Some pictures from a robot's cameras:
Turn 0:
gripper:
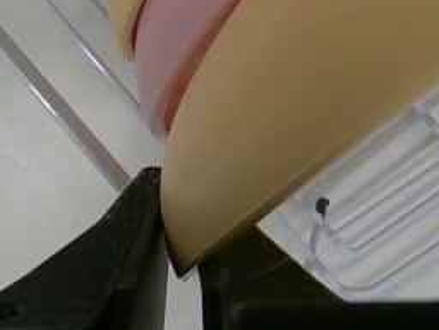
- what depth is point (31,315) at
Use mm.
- 74 mm
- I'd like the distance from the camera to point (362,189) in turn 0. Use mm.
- 303 mm
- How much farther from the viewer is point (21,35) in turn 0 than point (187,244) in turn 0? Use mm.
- 190 mm
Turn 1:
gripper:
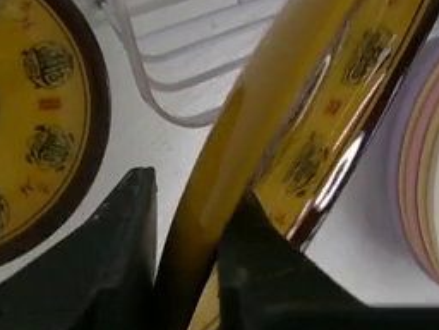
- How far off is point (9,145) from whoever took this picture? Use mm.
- 318 mm
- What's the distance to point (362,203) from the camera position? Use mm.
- 424 mm
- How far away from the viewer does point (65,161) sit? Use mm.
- 326 mm
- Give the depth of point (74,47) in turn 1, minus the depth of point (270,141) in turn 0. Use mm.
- 223 mm
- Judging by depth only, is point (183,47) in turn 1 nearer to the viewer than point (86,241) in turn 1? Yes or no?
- no
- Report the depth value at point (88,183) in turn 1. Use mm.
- 325 mm
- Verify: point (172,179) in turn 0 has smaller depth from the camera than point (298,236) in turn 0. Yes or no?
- yes
